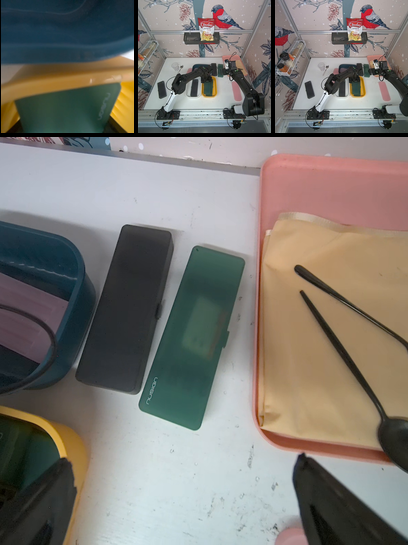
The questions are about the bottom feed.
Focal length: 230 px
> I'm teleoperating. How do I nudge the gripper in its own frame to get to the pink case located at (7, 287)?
left by 22cm, up by 1cm, forward by 21cm
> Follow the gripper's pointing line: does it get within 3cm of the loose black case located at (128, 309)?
no
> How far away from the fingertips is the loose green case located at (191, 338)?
17cm
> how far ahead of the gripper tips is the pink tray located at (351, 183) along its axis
33cm
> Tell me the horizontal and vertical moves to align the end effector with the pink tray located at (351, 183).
right by 24cm, up by 13cm
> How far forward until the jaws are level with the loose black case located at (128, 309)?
19cm
